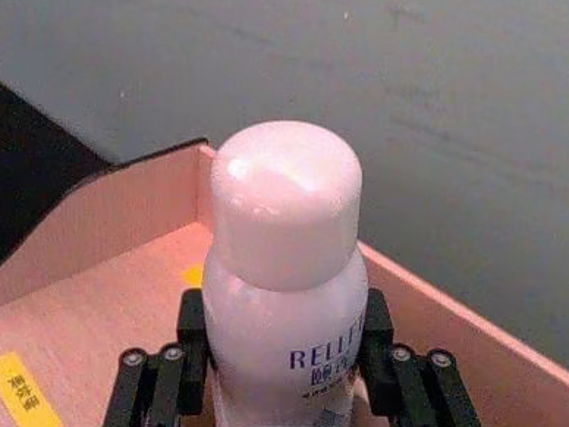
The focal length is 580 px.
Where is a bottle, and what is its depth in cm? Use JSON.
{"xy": [283, 285], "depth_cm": 12.0}
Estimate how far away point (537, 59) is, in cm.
26.5
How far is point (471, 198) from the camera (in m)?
0.312
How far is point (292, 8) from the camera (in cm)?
36.2
